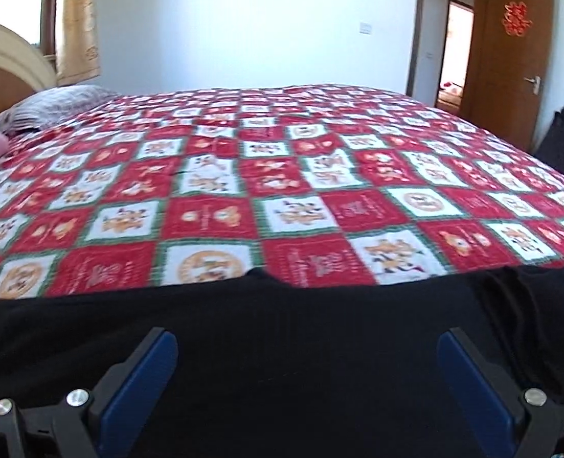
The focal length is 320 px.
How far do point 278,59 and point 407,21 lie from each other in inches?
44.72

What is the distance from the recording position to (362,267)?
0.870 ft

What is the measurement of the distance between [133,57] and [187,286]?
2.401m

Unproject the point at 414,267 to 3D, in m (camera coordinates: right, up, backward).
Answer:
(0.119, -0.034, -0.262)

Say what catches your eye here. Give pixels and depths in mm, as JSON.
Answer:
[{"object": "black pants", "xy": [264, 352], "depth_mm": 170}, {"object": "red patchwork quilt", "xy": [315, 179], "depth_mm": 433}]

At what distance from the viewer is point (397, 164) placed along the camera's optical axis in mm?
487

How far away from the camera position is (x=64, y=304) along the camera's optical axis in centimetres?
17.2

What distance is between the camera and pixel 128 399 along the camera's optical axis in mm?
68

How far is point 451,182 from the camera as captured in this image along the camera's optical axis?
1.478 feet

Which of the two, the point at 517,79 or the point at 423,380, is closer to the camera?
the point at 423,380

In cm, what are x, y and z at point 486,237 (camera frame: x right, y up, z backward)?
(23.2, -0.8, -30.3)

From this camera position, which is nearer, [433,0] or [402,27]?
[402,27]

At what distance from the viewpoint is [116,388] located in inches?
2.66

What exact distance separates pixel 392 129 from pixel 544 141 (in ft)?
6.566

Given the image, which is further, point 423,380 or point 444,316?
point 444,316

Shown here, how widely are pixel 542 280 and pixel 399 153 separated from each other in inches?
14.96

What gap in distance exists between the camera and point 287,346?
0.174 meters

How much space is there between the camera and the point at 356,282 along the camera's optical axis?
0.809 feet
